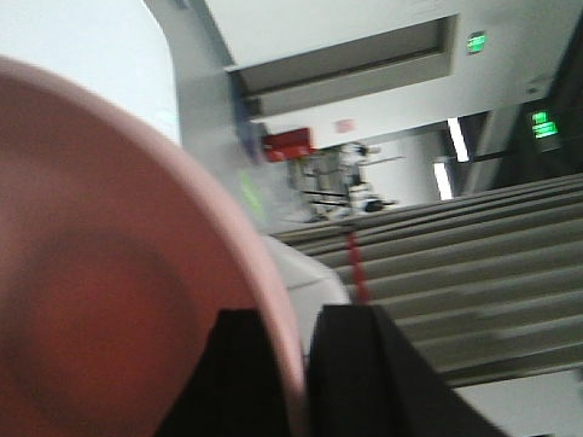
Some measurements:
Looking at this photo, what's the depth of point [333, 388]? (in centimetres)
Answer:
Estimated at 8.8 centimetres.
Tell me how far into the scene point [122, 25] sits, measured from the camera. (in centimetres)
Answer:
Estimated at 63.8 centimetres.
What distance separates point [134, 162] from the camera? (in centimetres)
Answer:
12.1 centimetres.
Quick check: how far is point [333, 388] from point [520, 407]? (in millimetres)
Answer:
I'd say 2986 millimetres.
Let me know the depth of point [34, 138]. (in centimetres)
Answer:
It's roughly 12.0 centimetres from the lens.
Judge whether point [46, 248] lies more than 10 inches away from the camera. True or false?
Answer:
False.
